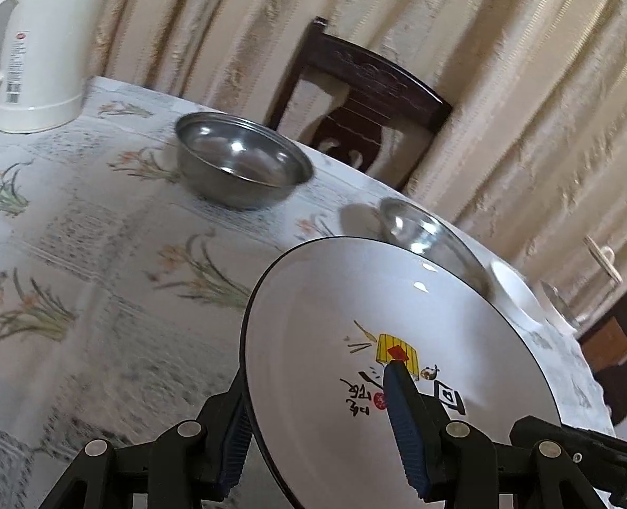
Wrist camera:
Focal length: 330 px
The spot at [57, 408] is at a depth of 0.108 meters.
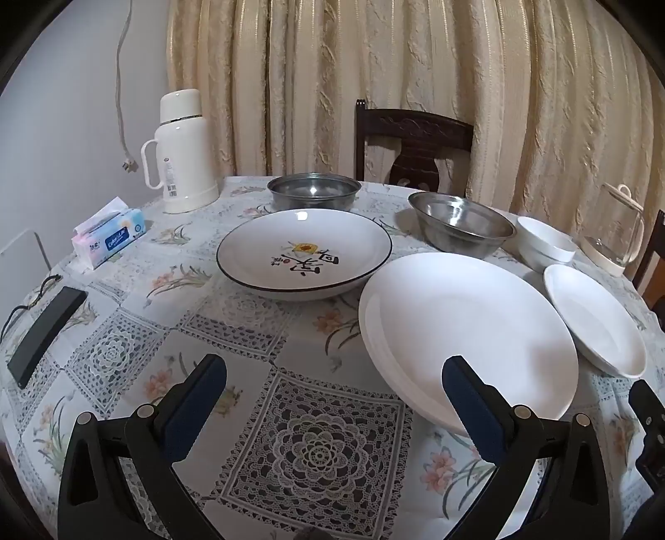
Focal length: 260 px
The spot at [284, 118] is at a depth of 0.696 meters.
